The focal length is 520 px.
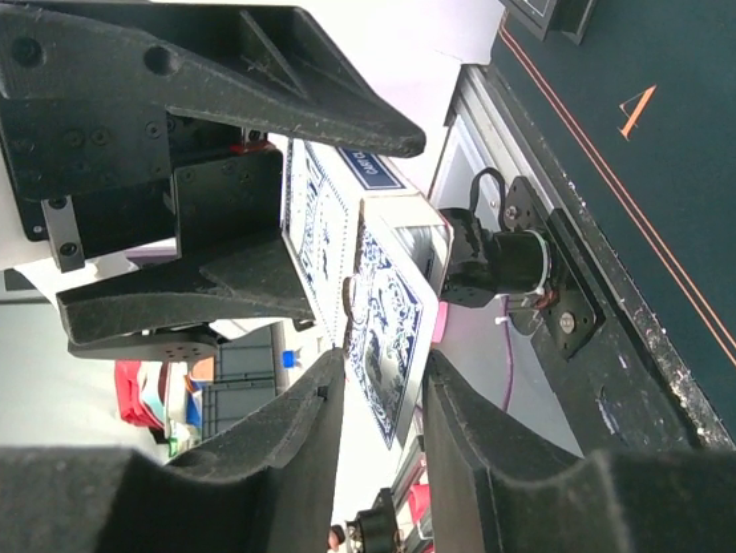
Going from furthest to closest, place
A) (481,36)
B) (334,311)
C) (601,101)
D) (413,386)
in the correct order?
(481,36), (601,101), (334,311), (413,386)

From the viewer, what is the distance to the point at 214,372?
2537 millimetres

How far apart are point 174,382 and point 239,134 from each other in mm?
2446

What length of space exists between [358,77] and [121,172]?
9.0 cm

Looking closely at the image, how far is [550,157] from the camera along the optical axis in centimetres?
50.8

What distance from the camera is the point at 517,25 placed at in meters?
0.56

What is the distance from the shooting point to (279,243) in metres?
0.23

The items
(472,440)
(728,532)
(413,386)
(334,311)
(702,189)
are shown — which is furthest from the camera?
(702,189)

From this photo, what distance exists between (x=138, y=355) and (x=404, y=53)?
0.48 meters

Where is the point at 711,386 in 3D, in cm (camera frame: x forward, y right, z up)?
(33.0, 22.6, -7.2)

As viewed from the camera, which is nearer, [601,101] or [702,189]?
[702,189]

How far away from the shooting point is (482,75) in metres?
0.66

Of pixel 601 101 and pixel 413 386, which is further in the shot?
pixel 601 101

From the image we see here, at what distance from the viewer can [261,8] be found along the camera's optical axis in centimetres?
18.5

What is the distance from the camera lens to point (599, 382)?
1.465ft

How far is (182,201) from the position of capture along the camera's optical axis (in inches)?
8.29

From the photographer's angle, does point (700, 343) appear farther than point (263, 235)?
Yes

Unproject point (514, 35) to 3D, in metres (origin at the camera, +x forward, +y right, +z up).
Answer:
(0.566, 0.160, 0.263)

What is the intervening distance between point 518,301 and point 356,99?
0.44m

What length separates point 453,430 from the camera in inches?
3.39

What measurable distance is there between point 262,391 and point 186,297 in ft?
7.95

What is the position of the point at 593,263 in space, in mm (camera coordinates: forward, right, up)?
(449, 198, 11)

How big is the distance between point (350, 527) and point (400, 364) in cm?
104.5
